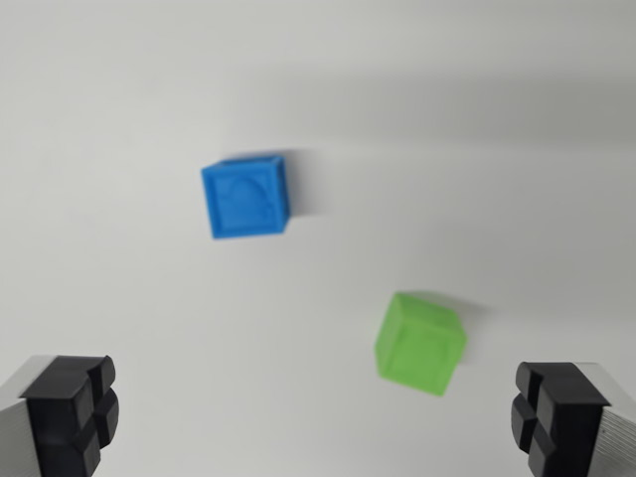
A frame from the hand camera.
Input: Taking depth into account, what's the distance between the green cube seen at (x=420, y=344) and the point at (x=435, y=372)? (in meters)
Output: 0.026 m
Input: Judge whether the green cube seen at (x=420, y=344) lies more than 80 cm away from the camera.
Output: No
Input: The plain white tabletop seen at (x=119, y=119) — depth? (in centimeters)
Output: 40.7 cm
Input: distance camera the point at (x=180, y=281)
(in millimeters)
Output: 438 mm
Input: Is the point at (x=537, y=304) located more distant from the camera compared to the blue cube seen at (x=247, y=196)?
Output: Yes
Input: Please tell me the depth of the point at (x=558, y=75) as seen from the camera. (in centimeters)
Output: 38.7 cm
